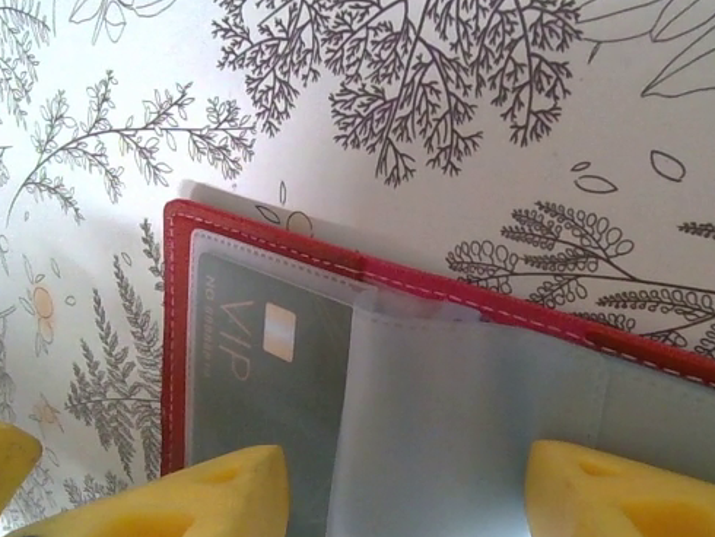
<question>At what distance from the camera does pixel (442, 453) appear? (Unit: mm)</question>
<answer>Approximately 96 mm.</answer>
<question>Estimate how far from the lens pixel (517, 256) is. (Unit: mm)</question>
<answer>Approximately 93 mm.</answer>
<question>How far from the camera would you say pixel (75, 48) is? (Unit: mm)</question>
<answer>Approximately 162 mm.</answer>
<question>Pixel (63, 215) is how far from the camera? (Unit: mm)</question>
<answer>Approximately 182 mm.</answer>
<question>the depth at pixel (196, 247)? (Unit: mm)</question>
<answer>Approximately 135 mm.</answer>
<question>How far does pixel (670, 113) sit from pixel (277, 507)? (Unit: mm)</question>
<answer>Approximately 81 mm.</answer>
